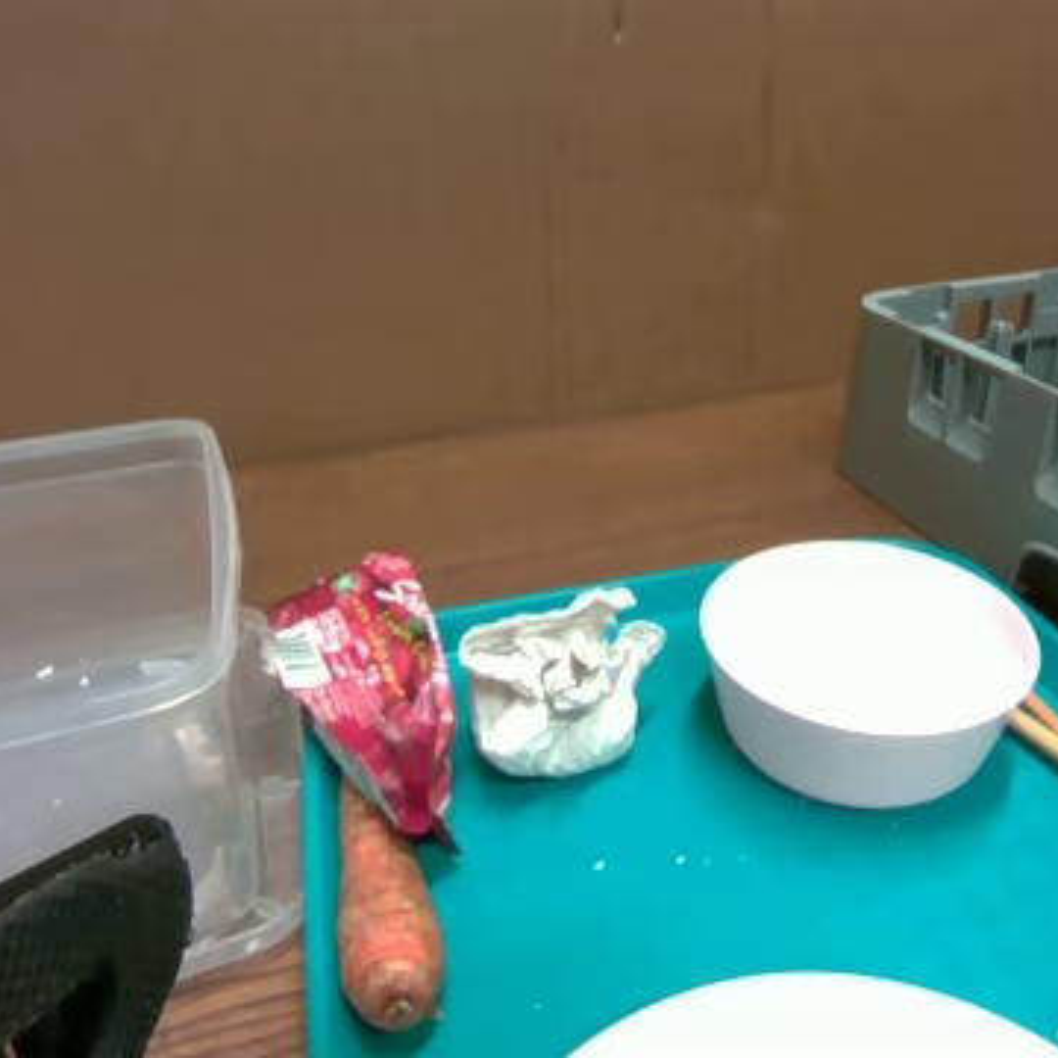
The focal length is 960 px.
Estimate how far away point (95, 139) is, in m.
0.49
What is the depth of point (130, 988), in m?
0.09
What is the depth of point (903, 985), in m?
0.24
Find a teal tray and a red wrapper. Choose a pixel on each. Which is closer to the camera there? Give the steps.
Teal tray: pixel (653, 880), depth ≈ 30.4 cm
Red wrapper: pixel (360, 645), depth ≈ 36.5 cm
Comparison: 30.4 < 36.5
Closer: teal tray
